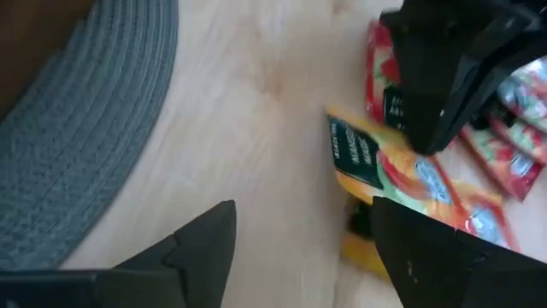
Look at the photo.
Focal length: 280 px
How far does the spot at (99, 210) lie from the point of view of this shot? Roughly is fine.
Answer:
around 108 millimetres
How far does the spot at (120, 230) lie from the point of view of this shot? Roughly is fine.
Answer:
around 108 millimetres
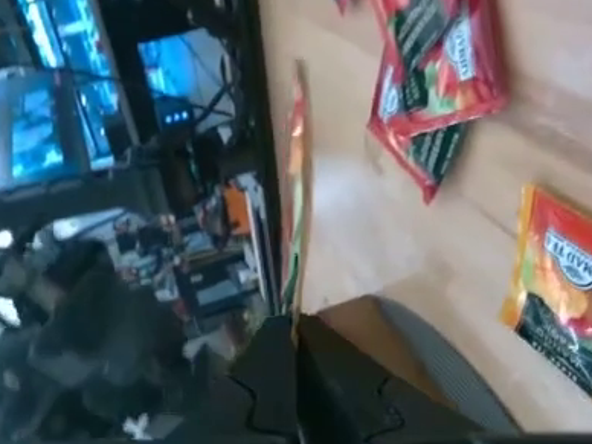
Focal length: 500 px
How far does the spot at (344, 228) lie from the point of view of this shot? Roughly is fine.
Answer:
around 431 millimetres
How far does the spot at (131, 6) lie from the point of view of this shot? Roughly is fine.
Answer:
around 927 millimetres
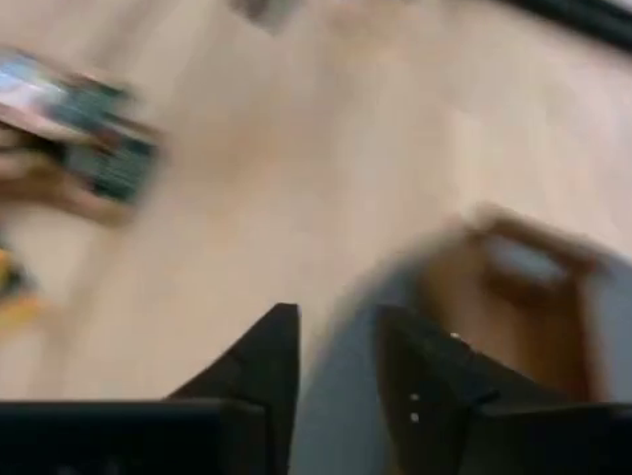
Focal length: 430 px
How far does the spot at (160, 73) lie from the point of view of this shot? Roughly is fine.
Answer:
around 269 millimetres
How far does the spot at (80, 40) lie from the point of view of this shot? Roughly is fine.
Answer:
around 261 millimetres
